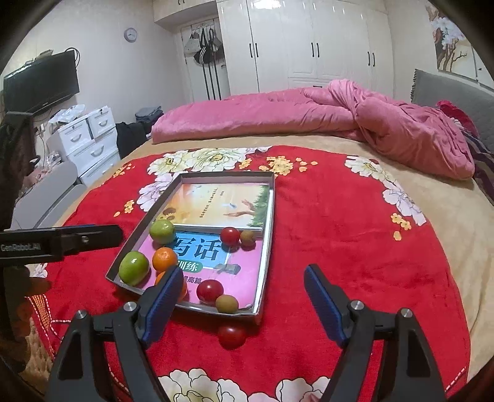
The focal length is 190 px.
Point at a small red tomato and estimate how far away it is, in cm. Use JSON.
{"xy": [230, 236], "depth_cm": 27.4}
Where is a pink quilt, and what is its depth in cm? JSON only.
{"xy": [216, 119], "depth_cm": 72.1}
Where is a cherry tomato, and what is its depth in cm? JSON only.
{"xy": [232, 337], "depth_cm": 17.2}
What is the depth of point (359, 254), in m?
0.238
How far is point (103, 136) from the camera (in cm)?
113.7
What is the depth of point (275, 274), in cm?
23.9
